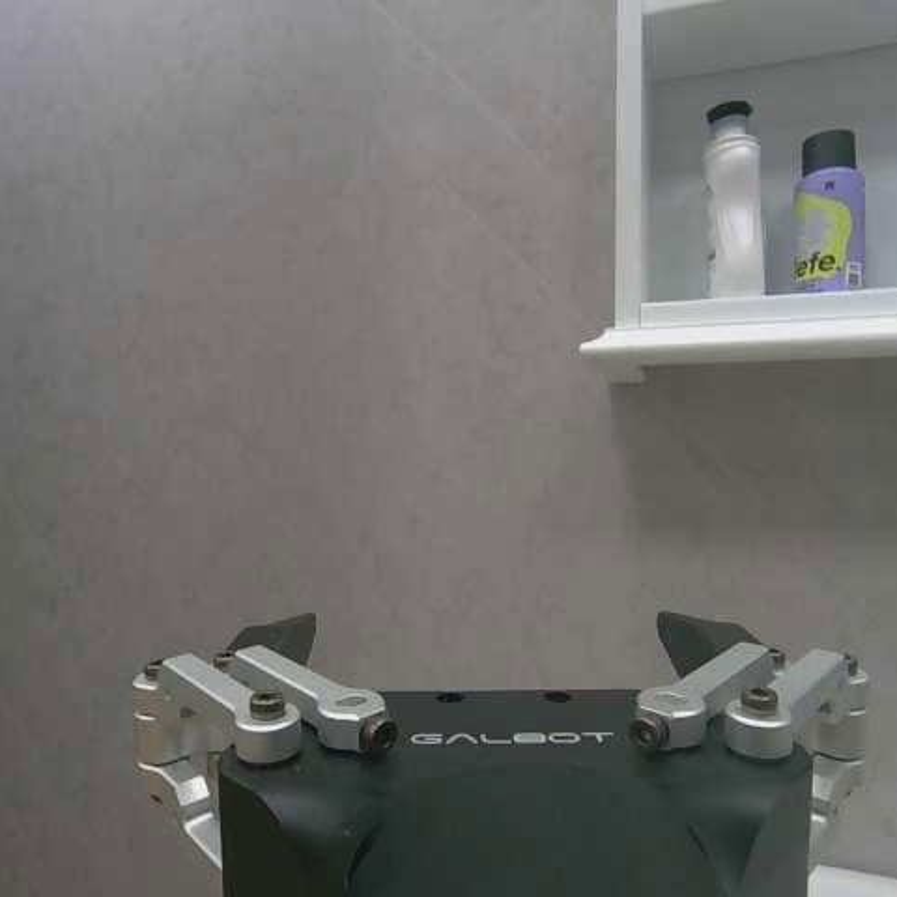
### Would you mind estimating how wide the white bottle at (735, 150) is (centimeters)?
approx. 3.4 cm

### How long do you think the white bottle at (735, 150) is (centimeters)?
approx. 13.9 cm

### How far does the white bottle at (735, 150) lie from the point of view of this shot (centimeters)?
approx. 50.9 cm

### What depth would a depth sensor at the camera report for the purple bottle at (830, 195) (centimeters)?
approx. 49.4 cm

